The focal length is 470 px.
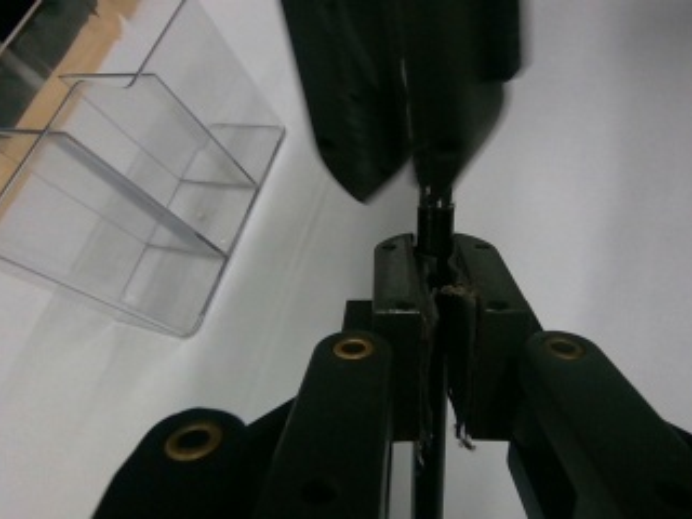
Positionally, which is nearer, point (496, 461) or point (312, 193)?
point (496, 461)

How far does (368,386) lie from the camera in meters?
0.063

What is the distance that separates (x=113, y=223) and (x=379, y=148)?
145 millimetres

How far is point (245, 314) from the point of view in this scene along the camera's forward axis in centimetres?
22.4

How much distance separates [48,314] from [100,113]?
0.152m

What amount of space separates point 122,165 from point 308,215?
8.5 centimetres

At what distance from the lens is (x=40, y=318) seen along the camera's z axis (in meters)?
0.275

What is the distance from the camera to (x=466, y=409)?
8.1 centimetres

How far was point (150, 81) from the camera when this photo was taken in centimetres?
18.7

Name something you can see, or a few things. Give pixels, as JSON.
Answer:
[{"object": "clear box", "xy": [132, 204]}]

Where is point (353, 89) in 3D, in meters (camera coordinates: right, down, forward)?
(0.001, -0.027, 0.075)

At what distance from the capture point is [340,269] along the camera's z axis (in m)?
0.215

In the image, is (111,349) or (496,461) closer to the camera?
(496,461)

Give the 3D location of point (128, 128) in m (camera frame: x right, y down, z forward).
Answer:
(-0.081, -0.049, 0.183)

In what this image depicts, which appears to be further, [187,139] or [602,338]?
[187,139]

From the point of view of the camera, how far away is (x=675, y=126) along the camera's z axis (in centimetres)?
18.2

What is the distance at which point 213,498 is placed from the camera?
51mm

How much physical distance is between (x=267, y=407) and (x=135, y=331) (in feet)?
0.292
